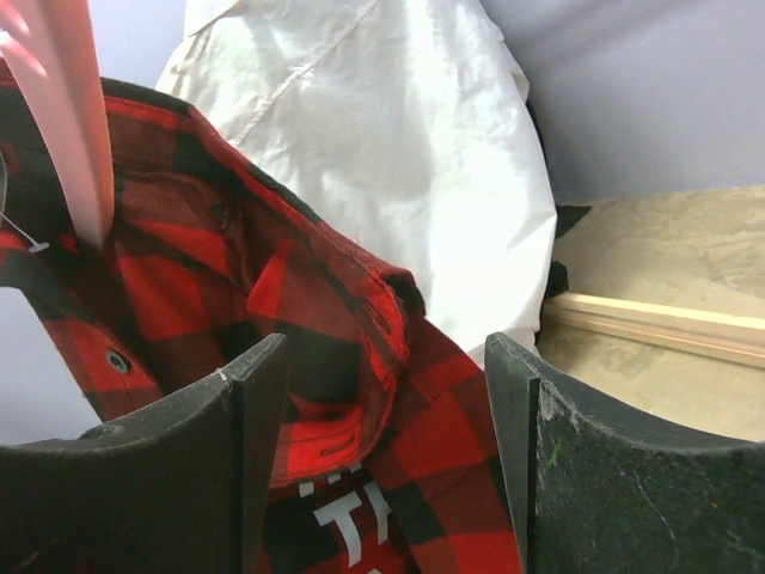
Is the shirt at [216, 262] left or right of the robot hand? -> Left.
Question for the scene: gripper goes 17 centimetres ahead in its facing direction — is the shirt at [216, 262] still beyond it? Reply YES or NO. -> NO.
